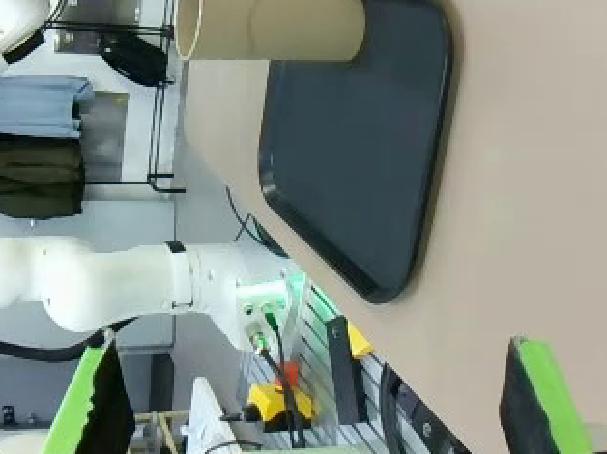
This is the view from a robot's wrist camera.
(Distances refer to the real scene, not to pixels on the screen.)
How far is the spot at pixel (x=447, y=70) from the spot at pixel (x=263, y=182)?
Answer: 35.9cm
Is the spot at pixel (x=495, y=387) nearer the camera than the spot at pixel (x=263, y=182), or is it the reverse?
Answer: The spot at pixel (x=495, y=387)
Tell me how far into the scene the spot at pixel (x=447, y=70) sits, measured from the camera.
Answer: 49.1cm
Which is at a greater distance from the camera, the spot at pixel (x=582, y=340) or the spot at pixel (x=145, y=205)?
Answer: The spot at pixel (x=145, y=205)
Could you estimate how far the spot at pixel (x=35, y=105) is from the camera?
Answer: 400.8cm
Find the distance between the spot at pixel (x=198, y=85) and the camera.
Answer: 111.1cm
